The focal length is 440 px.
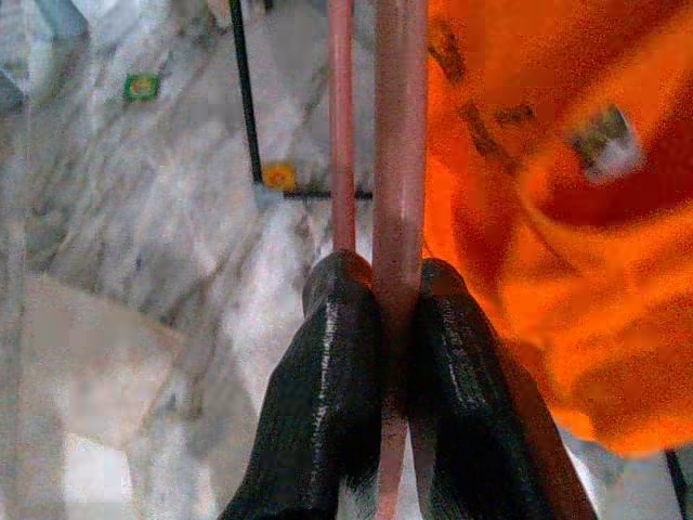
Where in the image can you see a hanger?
(399, 130)

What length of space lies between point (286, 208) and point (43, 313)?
0.463 meters

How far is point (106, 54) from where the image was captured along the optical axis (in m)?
0.989

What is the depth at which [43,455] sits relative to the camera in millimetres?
680

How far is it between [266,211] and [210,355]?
284 millimetres

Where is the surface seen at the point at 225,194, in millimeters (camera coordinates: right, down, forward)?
(-238, -120, 857)

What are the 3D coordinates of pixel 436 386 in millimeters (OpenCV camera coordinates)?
(13, 19, 63)

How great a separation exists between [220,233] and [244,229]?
0.147 ft

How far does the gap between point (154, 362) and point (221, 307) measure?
0.141 meters

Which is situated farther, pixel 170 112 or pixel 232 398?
pixel 170 112

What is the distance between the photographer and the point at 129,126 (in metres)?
0.915

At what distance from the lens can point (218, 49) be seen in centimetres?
100.8

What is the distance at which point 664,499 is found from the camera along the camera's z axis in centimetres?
69.3

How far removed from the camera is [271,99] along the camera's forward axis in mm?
948

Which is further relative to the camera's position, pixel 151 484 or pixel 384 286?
pixel 151 484

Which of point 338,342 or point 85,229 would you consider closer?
point 338,342

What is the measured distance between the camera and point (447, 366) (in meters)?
0.063

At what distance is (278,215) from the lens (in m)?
0.841
